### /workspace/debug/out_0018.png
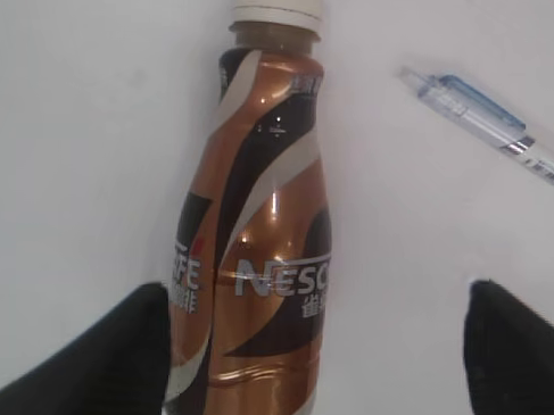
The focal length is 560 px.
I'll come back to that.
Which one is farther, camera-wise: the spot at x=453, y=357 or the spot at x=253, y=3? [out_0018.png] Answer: The spot at x=453, y=357.
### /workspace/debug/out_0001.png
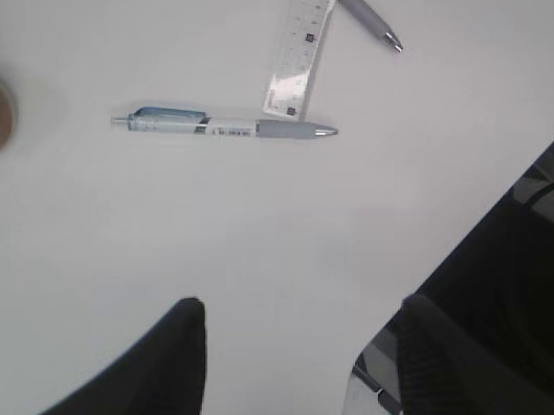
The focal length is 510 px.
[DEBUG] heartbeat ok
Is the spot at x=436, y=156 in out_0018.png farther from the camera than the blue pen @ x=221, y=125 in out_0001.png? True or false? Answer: False.
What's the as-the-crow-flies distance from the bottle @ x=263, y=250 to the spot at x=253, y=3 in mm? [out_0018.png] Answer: ~83 mm.
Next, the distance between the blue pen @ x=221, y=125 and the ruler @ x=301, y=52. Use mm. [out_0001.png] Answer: ~73 mm.
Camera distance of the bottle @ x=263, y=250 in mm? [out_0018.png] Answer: ~185 mm.
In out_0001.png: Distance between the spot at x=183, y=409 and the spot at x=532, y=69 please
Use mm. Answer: ~348 mm.
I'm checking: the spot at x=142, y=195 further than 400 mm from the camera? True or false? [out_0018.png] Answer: False.
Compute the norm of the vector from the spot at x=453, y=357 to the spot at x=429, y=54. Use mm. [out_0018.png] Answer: ~138 mm.
